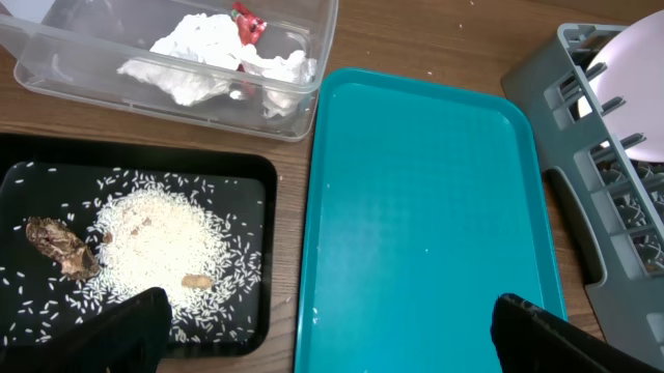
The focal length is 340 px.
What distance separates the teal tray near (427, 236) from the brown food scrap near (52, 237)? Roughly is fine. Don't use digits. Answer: Thirty-seven centimetres.
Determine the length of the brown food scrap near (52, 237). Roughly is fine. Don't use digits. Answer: Seven centimetres.
